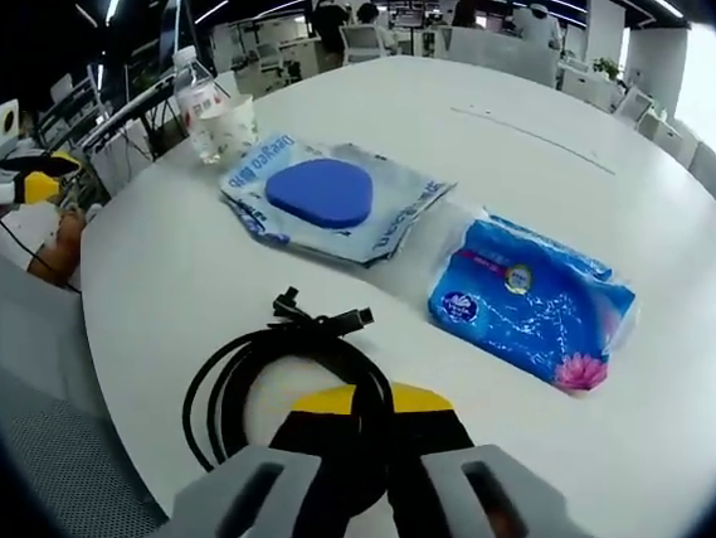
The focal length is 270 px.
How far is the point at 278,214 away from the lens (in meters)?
0.215

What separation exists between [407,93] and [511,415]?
507 millimetres

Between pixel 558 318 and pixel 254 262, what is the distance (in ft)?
0.689

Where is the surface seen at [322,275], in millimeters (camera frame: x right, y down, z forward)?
(-23, 4, 176)

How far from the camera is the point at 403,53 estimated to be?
2.466 metres

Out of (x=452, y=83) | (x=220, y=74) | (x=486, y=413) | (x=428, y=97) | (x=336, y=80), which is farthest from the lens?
(x=220, y=74)

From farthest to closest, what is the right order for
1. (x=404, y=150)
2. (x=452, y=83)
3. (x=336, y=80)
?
(x=336, y=80) → (x=452, y=83) → (x=404, y=150)

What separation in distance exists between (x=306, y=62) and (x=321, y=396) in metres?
4.477

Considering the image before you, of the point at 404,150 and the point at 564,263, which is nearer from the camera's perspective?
the point at 564,263

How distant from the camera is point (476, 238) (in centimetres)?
14.5

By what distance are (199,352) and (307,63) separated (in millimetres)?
4414

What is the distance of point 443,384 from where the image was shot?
0.125 metres

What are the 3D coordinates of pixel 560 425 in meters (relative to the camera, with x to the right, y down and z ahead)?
(0.112, 0.088, 0.096)

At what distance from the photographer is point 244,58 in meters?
3.321

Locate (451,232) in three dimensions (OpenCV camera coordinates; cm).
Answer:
(6.9, -2.7, 18.8)

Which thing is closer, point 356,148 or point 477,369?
point 477,369

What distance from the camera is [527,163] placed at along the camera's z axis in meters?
0.244

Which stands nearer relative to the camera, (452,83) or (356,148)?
(356,148)

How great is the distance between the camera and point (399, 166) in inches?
8.79

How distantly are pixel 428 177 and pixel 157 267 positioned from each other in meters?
0.260

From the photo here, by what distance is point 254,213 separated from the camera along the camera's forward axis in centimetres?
21.4

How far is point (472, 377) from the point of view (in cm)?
12.5

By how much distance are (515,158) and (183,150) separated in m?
0.537
